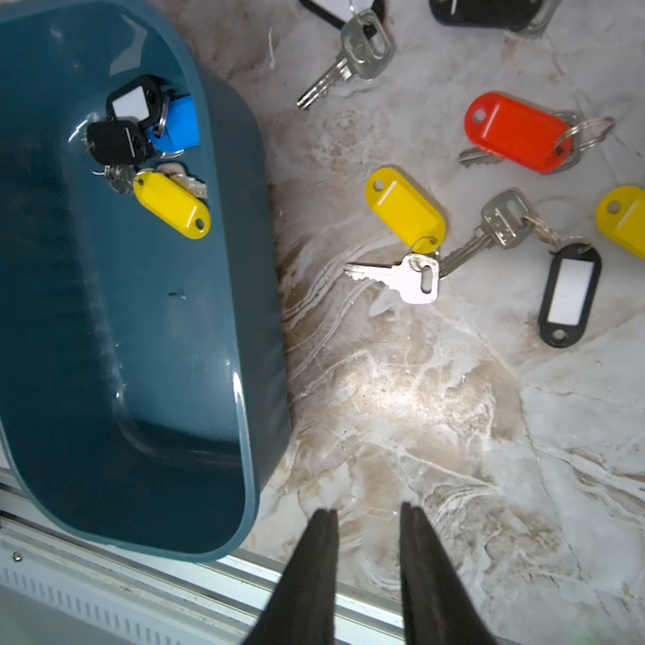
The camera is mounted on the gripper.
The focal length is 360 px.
> If some code reports x(the yellow tag seen at (x=160, y=193)) < x(the yellow-tagged key seen at (x=637, y=220)) for this photo, which way across the image, right or left, does its x-axis run?
right
> Reading the scene right to left like a line of text, which comes first, the blue tag seen at (x=178, y=137) or the black tag seen at (x=576, y=265)?
the black tag
> Measuring horizontal pixel position from the image's left edge, is the yellow-tagged key seen at (x=637, y=220) farther from that edge than the yellow tag seen at (x=160, y=193)?
yes
> With only leftward moves allowed in the camera's view, which of the black tag seen at (x=576, y=265) or the blue tag seen at (x=178, y=137) should be moved to close the gap between them?
the black tag
